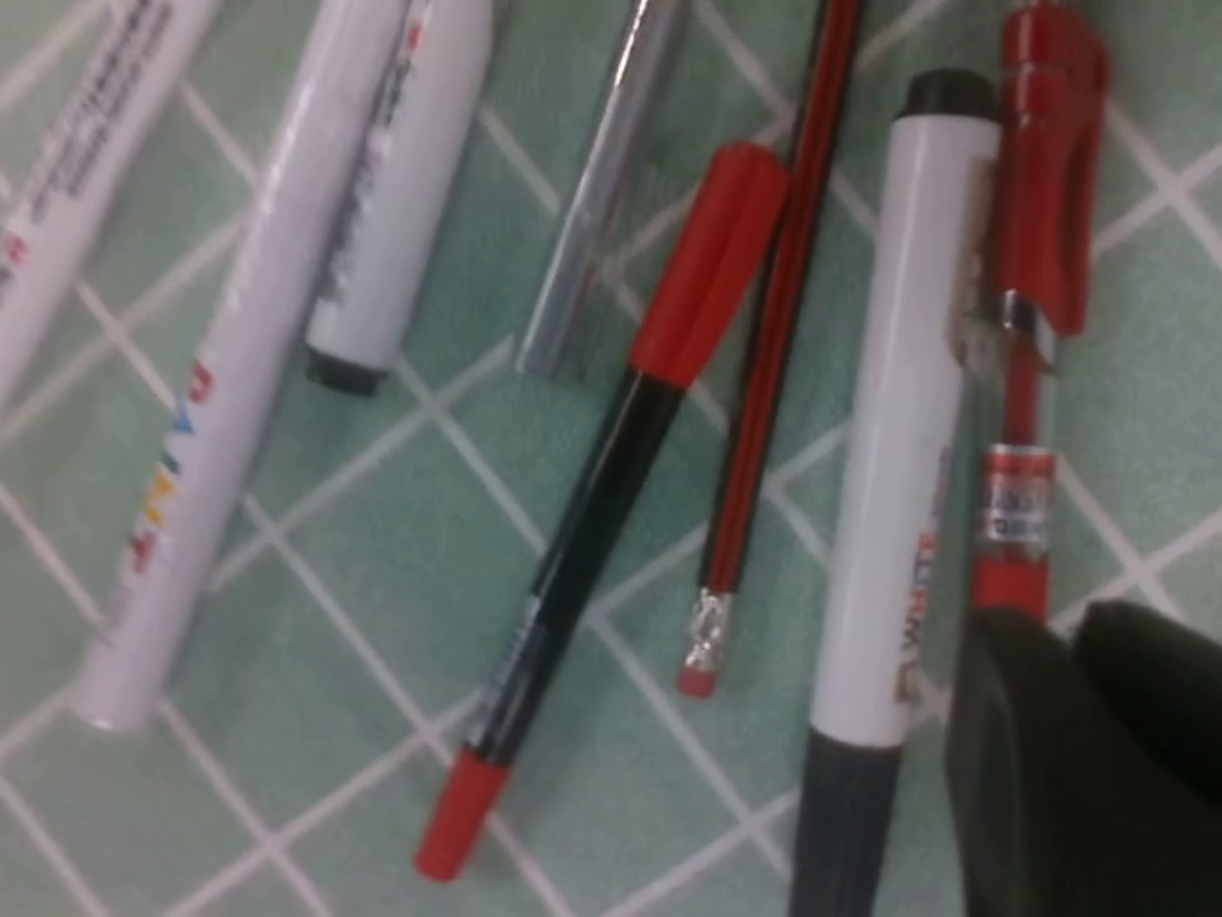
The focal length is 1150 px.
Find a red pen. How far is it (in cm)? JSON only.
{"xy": [1054, 58], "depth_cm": 18.6}
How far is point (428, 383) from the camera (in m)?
0.215
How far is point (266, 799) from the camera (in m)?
0.228
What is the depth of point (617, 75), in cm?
19.8
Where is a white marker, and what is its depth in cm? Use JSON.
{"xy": [222, 411], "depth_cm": 20.4}
